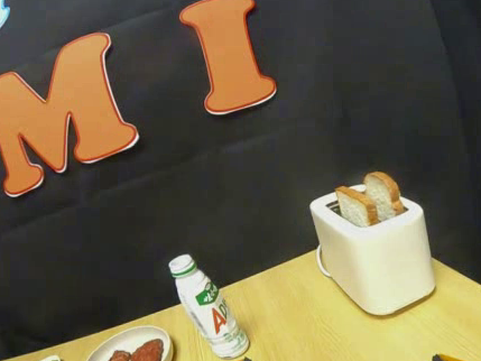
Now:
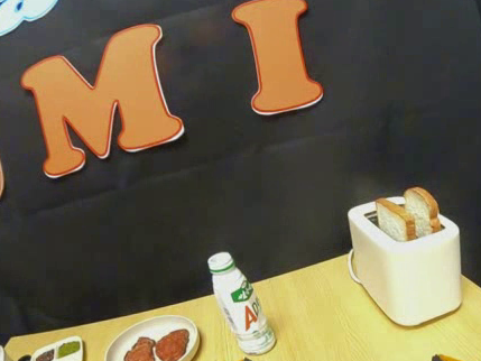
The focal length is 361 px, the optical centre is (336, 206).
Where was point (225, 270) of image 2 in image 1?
[187, 273]
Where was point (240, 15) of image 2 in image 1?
[188, 17]
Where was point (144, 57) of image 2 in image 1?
[94, 67]
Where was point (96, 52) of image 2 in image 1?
[47, 65]
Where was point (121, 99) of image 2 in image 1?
[74, 110]
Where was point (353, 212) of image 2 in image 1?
[315, 204]
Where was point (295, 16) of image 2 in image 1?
[243, 14]
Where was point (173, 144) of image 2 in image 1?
[128, 152]
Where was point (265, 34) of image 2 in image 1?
[213, 34]
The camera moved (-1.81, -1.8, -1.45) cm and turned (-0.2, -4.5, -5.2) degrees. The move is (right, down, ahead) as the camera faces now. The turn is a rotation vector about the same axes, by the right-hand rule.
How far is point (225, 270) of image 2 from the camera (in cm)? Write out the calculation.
Same point in image 1: (187, 273)
Lens distortion: too large to triangulate
Estimated depth: about 48.6 cm
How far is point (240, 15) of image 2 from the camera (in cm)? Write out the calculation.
Same point in image 1: (188, 17)
Lens distortion: too large to triangulate
Estimated depth: about 64.2 cm
